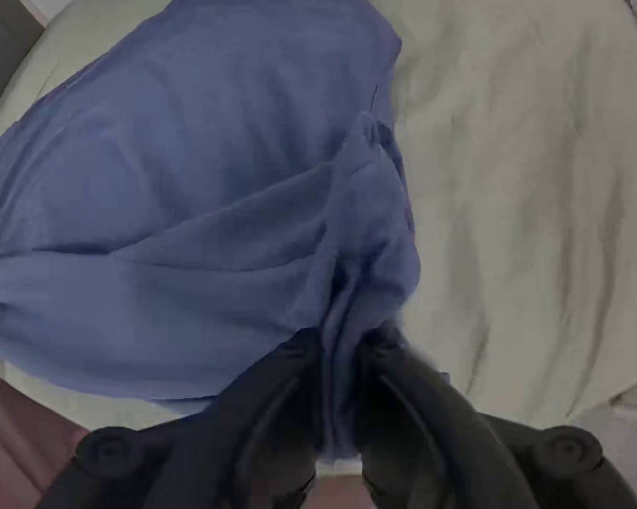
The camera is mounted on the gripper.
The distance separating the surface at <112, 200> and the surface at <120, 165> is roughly 3 cm.
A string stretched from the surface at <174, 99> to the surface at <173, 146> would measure 5 cm.
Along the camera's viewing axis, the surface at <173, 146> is 18 cm out.
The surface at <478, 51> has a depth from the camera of 16 cm.
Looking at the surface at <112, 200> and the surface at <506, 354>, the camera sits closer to the surface at <506, 354>.
